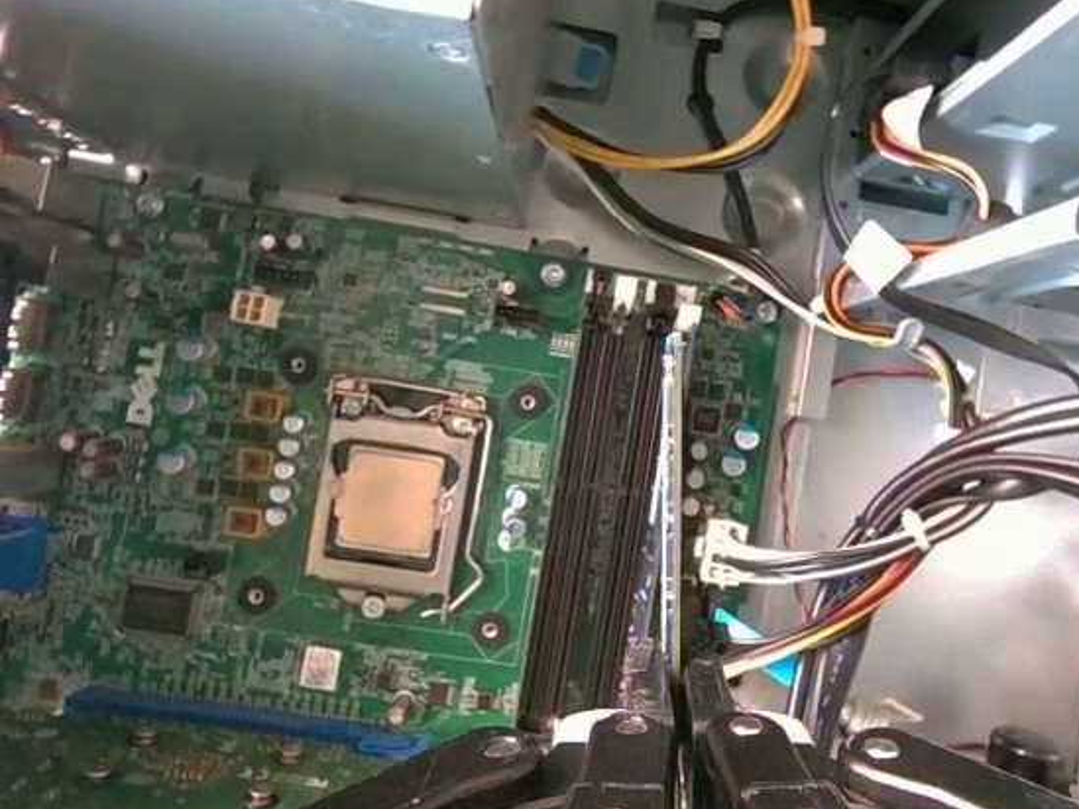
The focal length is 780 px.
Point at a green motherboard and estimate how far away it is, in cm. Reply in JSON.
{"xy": [260, 377], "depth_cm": 25.2}
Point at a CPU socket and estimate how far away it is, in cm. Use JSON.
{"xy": [407, 446], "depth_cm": 25.1}
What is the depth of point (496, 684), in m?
0.254
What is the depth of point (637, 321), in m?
0.256
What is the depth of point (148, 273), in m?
0.251
